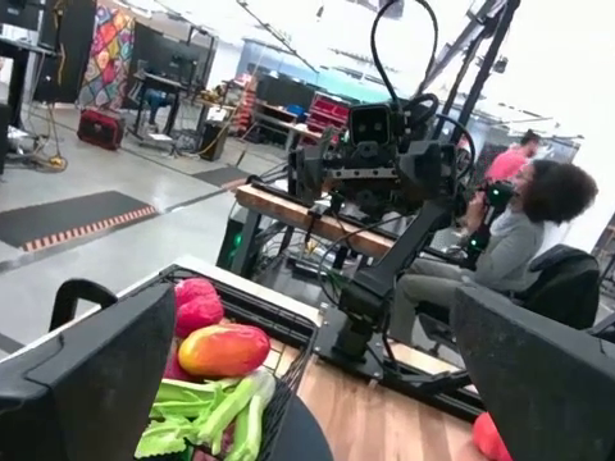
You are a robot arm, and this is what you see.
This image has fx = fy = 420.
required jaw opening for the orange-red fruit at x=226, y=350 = 60 millimeters
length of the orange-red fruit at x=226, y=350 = 105 millimeters
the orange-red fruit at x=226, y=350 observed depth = 472 millimeters
